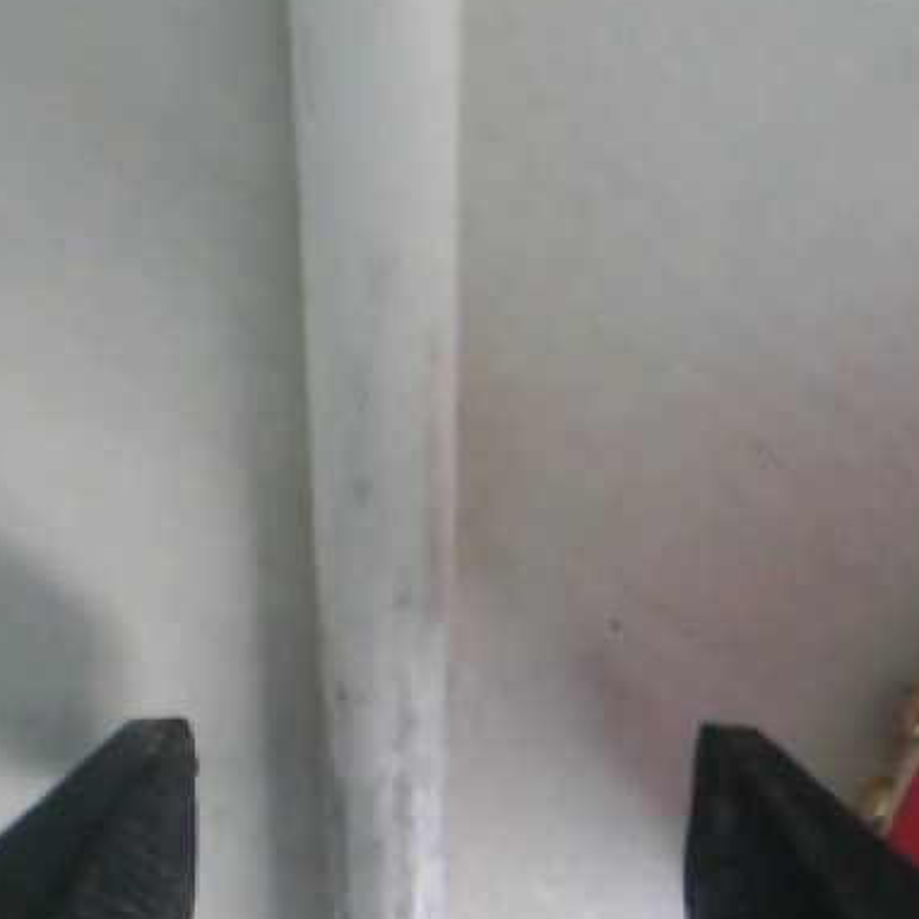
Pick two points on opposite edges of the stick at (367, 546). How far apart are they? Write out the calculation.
Actual size ≈ 1.4 cm
Endpoints: (316, 546), (453, 546)
Apparent size = 453 - 316 = 137 px
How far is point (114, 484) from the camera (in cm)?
11.3
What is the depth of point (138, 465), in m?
0.113
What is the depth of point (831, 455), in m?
0.132
